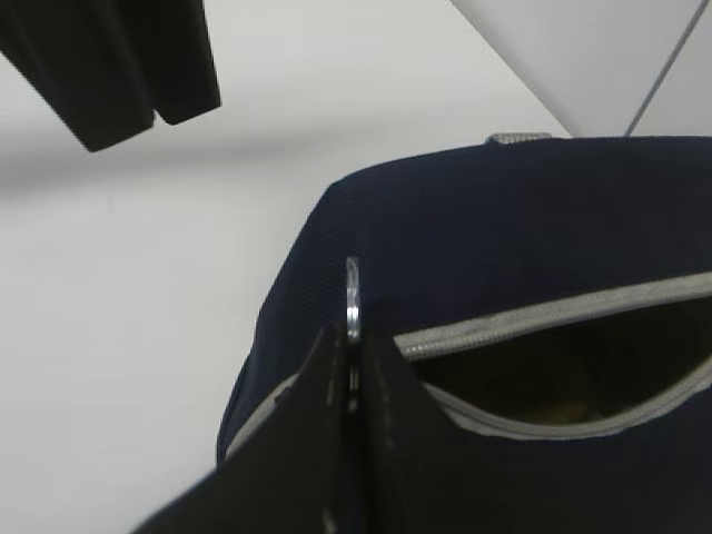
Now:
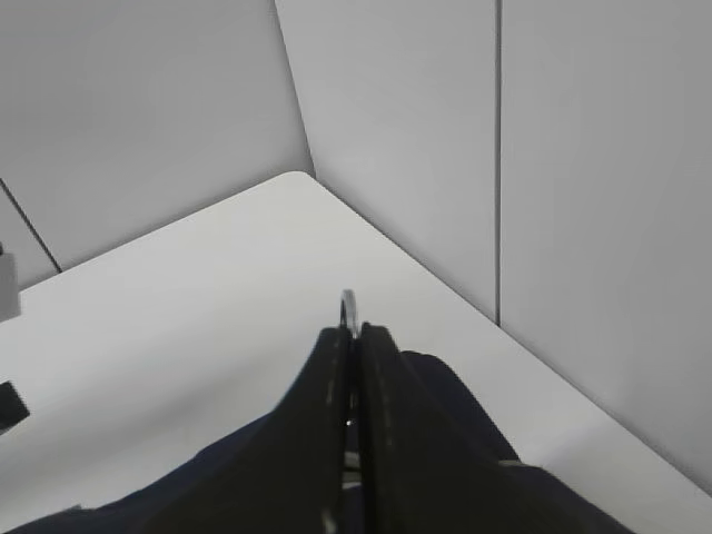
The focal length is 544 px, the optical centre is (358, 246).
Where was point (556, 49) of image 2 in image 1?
out of view
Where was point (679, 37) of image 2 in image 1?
out of view
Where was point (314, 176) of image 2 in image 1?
out of view
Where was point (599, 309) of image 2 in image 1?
out of view
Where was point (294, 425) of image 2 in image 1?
on the gripper
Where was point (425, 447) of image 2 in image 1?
on the gripper
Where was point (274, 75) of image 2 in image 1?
out of view
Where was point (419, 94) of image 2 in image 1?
out of view
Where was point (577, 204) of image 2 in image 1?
out of view
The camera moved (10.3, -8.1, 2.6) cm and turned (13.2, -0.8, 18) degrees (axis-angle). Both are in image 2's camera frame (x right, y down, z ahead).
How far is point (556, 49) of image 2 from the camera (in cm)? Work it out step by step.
In image 1: out of view, so can't triangulate
Depth ≈ 30.7 cm
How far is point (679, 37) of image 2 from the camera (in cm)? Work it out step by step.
In image 1: out of view, so can't triangulate
Depth ≈ 24.5 cm
